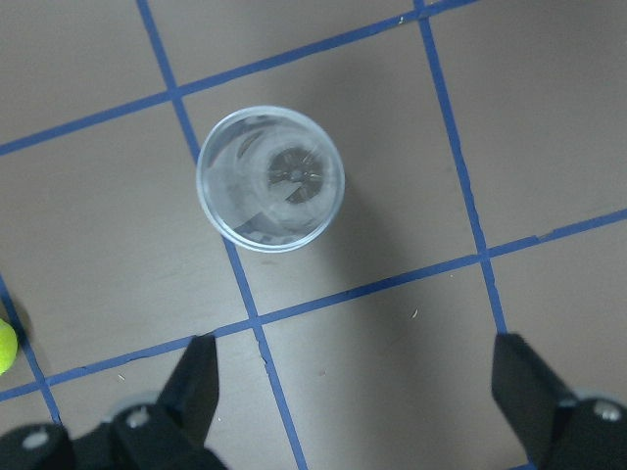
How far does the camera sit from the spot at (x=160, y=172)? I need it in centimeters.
44.8 centimeters
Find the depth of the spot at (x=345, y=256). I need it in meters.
0.458 meters
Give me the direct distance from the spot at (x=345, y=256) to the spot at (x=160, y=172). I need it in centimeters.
19.9 centimeters
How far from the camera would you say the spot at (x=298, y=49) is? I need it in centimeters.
42.9 centimeters
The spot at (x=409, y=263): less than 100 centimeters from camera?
yes
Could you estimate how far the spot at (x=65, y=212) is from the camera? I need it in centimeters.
45.5 centimeters
